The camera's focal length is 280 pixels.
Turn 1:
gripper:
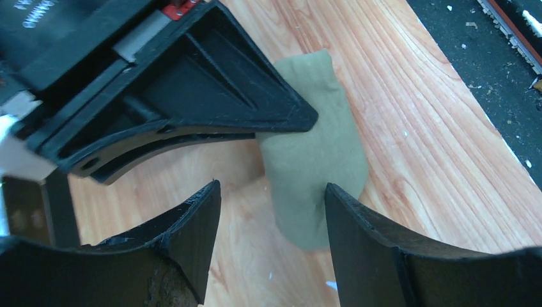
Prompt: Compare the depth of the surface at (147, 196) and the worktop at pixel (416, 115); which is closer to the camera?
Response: worktop at pixel (416, 115)

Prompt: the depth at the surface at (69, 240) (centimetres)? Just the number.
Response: 27.4

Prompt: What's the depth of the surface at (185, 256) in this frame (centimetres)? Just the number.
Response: 8.5

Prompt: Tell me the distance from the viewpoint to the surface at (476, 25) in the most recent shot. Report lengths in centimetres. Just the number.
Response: 16.9

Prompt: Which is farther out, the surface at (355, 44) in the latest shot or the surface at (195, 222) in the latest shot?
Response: surface at (355, 44) in the latest shot

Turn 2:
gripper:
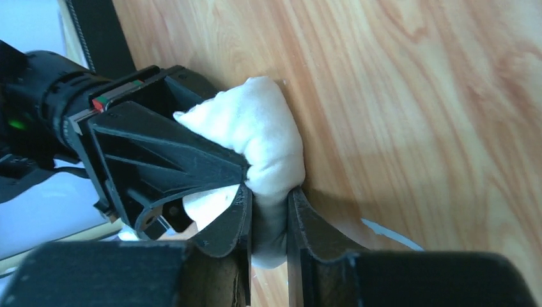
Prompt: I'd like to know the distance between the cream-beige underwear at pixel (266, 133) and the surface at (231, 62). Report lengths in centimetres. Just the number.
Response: 6.6

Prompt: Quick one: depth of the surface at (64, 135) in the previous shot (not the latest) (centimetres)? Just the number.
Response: 10.3

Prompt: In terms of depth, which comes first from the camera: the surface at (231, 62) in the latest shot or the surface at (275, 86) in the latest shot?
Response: surface at (275, 86) in the latest shot

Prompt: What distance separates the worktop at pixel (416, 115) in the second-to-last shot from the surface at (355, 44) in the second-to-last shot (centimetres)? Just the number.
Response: 6.0

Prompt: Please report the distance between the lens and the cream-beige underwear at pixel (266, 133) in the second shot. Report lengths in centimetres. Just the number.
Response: 12.7

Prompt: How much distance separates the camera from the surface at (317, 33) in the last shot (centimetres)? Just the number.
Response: 11.2

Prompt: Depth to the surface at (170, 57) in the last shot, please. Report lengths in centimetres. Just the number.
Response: 24.3

